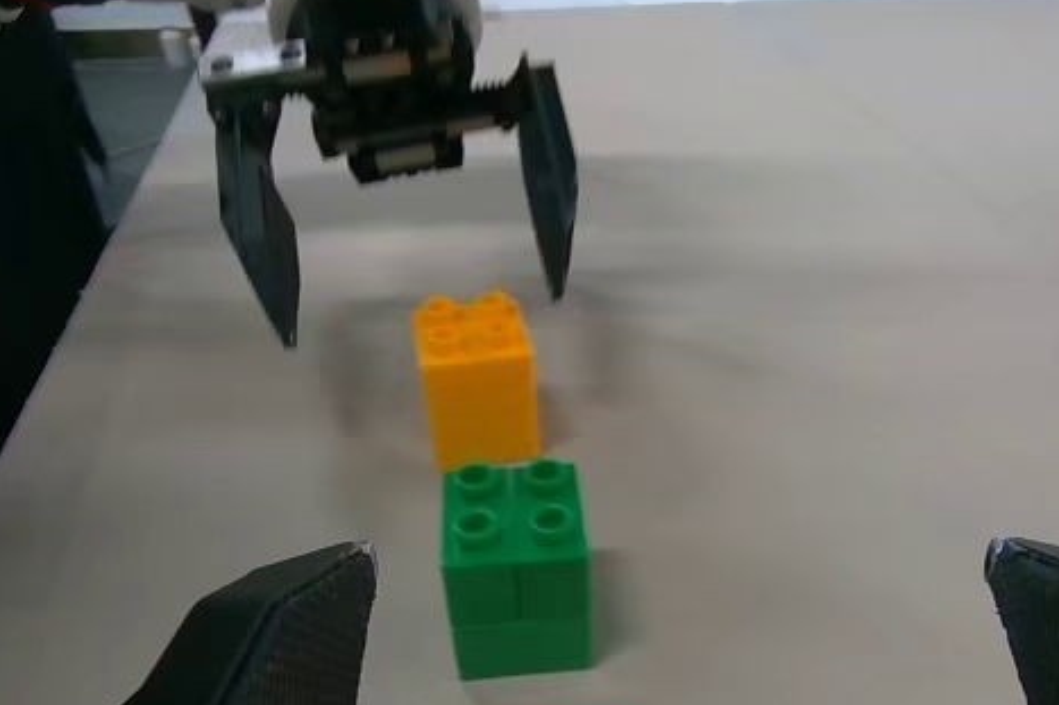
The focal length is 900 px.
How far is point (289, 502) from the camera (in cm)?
26.1
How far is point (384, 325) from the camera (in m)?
0.330
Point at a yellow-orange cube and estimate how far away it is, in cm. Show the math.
Position in the image: (477, 354)
Edges: (422, 385), (533, 373)
Apparent span = sqrt((533 - 422)^2 + (385 - 373)^2) = 112 px
Physical span ≈ 3.1 cm
Depth = focal length * physical span / apparent span = 900 * 3.1 / 112 = 24.9 cm
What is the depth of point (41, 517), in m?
0.256
